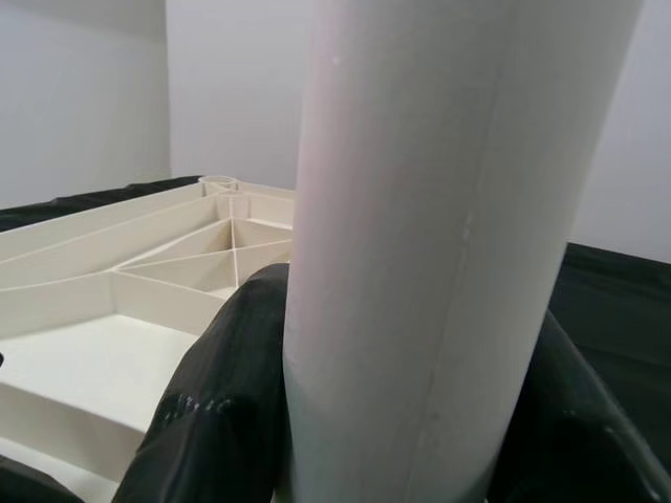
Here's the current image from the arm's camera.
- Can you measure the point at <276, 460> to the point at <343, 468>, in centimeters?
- 1.0 cm
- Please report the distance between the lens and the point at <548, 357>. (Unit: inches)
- 2.3 in
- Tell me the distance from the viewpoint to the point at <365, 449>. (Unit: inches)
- 2.2 in
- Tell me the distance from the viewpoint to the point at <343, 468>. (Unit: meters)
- 0.057 m
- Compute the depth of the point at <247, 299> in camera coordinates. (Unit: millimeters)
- 69 mm
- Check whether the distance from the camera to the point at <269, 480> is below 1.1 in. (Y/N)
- N
